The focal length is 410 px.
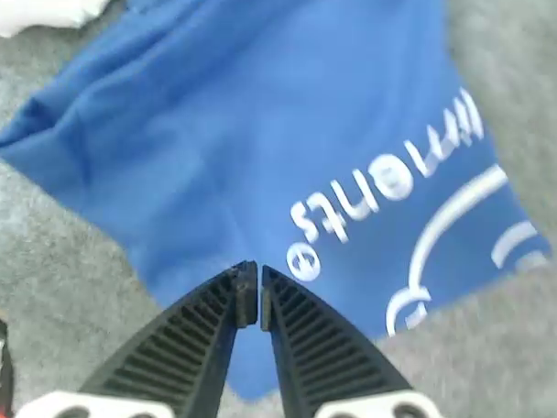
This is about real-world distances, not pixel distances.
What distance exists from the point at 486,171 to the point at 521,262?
5.1cm

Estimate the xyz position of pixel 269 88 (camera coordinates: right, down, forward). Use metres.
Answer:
(-0.003, -0.046, 0.159)

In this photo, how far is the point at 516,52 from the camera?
15.1 cm

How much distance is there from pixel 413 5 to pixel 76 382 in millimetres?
245

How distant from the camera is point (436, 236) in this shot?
0.605 ft

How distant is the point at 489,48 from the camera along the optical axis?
5.92 inches

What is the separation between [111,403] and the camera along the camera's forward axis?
0.240 feet

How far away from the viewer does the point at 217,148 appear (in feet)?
0.56

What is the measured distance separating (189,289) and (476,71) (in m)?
0.16

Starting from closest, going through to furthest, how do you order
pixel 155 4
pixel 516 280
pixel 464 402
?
pixel 155 4 → pixel 516 280 → pixel 464 402

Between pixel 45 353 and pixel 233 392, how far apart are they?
0.333ft

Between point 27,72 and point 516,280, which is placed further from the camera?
point 516,280

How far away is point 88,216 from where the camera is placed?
18.5 centimetres

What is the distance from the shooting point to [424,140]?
0.543 feet

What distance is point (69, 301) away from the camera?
0.678 ft

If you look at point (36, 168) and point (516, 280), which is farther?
point (516, 280)

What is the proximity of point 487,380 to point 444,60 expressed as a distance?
0.555 feet

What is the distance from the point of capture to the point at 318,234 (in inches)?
7.29

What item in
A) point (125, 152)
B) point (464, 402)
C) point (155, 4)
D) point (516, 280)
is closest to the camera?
point (155, 4)

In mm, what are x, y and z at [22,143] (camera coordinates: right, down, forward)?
(-97, -25, 160)

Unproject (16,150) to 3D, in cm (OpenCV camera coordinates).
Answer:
(-10.0, -2.2, 16.0)

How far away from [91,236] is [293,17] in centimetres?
12.9

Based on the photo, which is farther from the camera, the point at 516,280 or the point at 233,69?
the point at 516,280
